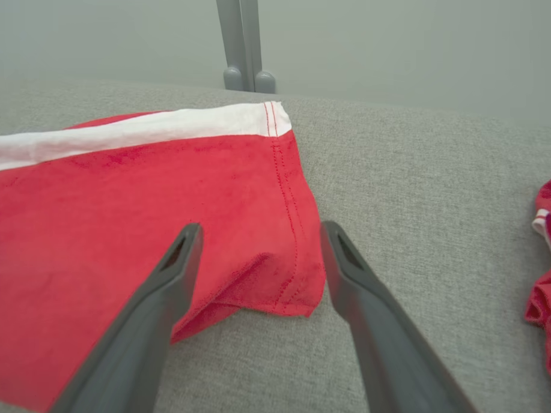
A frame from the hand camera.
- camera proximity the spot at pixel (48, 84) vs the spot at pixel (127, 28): The spot at pixel (48, 84)
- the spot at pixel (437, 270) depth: 6.5 in
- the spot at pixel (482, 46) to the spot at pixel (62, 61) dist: 34.4 in
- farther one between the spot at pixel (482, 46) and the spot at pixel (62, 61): The spot at pixel (62, 61)
